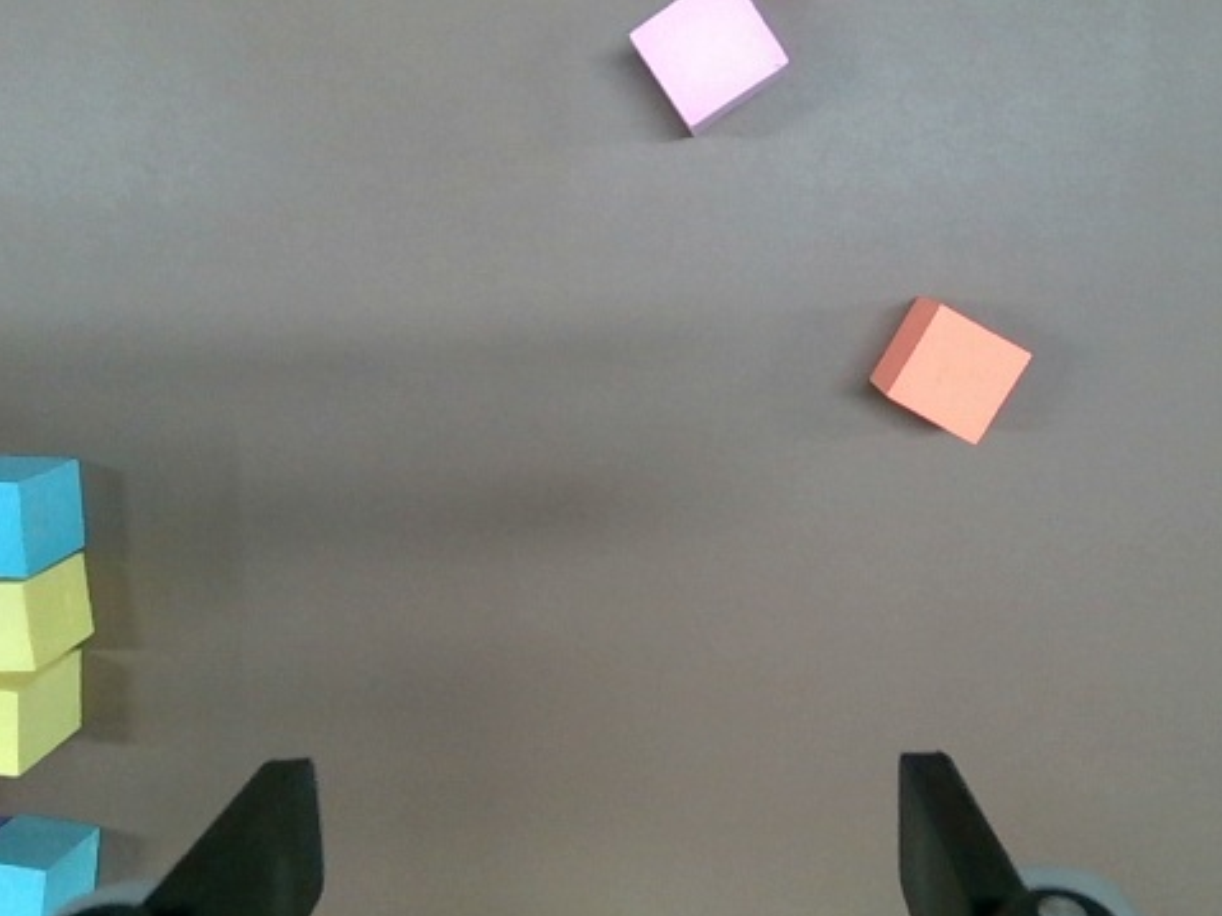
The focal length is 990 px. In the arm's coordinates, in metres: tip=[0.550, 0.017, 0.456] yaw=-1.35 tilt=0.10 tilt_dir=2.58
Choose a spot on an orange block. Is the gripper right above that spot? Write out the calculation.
Orange block: pixel (945, 368)
Going straight down, the gripper lands at: (704, 367)
Offset right in the image: about 0.135 m
Offset up in the image: about 0.008 m
Image right, in the arm's axes = (cos(yaw), sin(yaw)) = (cos(-1.35), sin(-1.35)) = (0.219, -0.976)
Image up, in the arm's axes = (-sin(yaw), cos(yaw)) = (0.976, 0.219)
Move = offset right * image right + offset up * image up = 0.135 * (0.219, -0.976) + 0.008 * (0.976, 0.219) = (0.037, -0.130) m
Goal = tip + move = (0.550, 0.017) + (0.037, -0.130) = (0.587, -0.113) m
Length of the move = sqrt(0.037^2 + (-0.130)^2) = 0.135 m
Lined up (within 0.02 m)? 0.135 >= 0.02, so no
